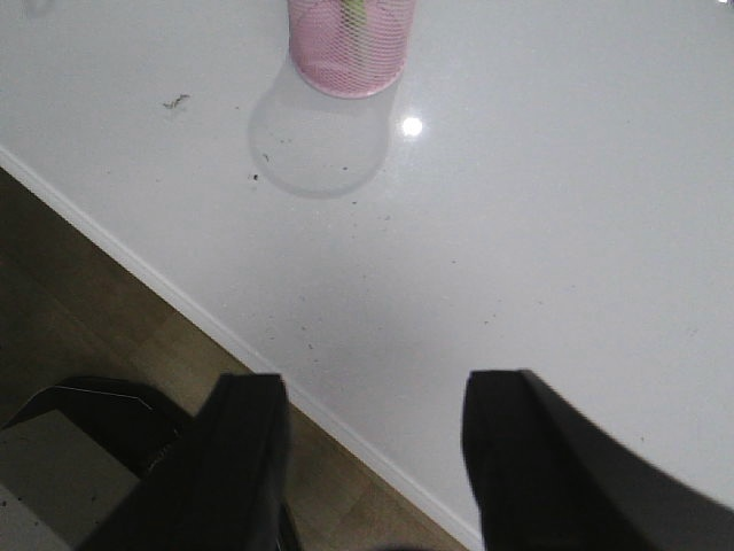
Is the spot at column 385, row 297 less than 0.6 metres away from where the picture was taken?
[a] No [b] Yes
b
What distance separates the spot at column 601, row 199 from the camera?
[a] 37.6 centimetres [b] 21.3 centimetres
a
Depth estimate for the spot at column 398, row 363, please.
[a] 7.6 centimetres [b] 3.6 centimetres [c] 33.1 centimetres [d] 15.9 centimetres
c
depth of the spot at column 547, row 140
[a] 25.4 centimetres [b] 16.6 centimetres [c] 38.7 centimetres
c
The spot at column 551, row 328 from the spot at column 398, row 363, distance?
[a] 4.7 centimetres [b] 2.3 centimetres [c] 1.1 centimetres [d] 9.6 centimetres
d
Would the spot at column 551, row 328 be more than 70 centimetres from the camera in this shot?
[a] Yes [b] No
b
